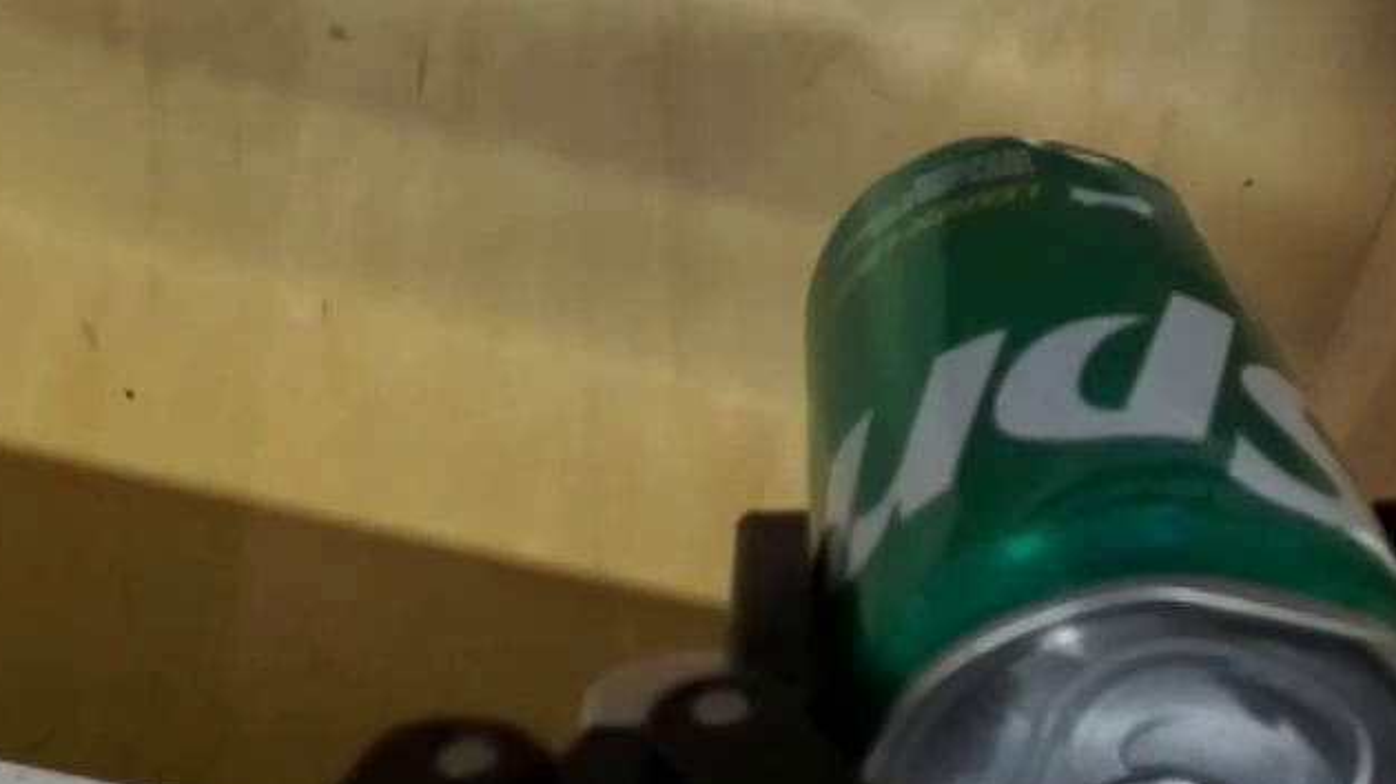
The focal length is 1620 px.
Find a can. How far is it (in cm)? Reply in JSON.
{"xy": [1131, 625], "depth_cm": 12.4}
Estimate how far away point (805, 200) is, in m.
0.303
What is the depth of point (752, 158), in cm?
30.1
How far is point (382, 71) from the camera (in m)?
0.298
